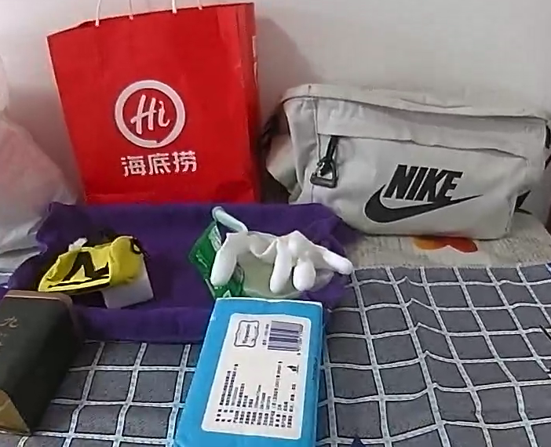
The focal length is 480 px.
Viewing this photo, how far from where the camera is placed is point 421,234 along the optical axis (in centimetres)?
59.1

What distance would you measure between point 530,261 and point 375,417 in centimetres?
32.7

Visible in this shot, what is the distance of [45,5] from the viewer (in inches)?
22.91

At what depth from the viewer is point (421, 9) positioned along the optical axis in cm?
59.3

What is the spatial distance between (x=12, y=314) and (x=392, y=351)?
345mm

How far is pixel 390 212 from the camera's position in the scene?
22.29 inches

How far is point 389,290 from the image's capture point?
49.0 centimetres

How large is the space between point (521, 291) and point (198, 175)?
400mm

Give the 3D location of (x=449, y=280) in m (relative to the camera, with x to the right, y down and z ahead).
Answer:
(0.191, 0.057, 0.507)

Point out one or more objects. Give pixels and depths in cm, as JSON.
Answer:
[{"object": "purple cloth", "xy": [169, 258], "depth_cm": 54.9}, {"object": "red paper bag", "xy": [161, 109], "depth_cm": 54.4}, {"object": "grey Nike bag", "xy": [412, 172], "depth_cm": 54.7}, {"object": "checked tablecloth", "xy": [483, 383], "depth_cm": 37.0}, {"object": "yellow-and-black pouch", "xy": [90, 266], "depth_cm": 47.8}, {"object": "blue tissue pack", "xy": [255, 399], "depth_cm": 30.3}]

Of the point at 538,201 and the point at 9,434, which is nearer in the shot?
the point at 9,434

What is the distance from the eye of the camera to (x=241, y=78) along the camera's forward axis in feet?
1.735

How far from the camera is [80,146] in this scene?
0.574 metres

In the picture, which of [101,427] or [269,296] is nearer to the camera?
[101,427]

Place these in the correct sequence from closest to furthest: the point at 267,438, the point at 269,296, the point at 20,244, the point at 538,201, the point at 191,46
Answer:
the point at 267,438 → the point at 269,296 → the point at 191,46 → the point at 20,244 → the point at 538,201

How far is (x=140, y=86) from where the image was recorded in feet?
1.742

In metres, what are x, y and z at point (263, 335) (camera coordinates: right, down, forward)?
(-0.009, 0.084, 0.356)

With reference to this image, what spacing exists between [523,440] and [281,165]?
41.2 cm
